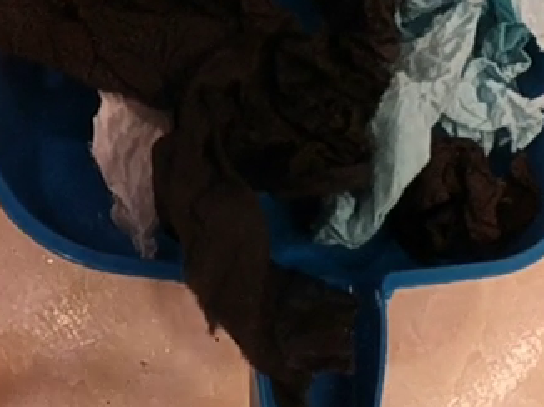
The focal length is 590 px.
From where the picture was taken, the point at x=20, y=172 is about 4 inches away.
Between the point at x=181, y=32 and the point at x=199, y=406, the one that lies farther from the camera is the point at x=199, y=406.
In camera coordinates, the point at x=202, y=80 has a depth of 3 inches.
Straight-line distance, the point at x=536, y=142 to the point at x=181, y=32: 3 inches.
The 3D distance between the point at x=199, y=406 and the point at x=191, y=0 comes to 5 inches.
The point at x=536, y=142 appears at a camera distance of 4 inches.
The distance between the lens and the point at x=191, y=0 is 3 inches.
Along the camera's viewing axis, the point at x=357, y=160 is 4 inches out.
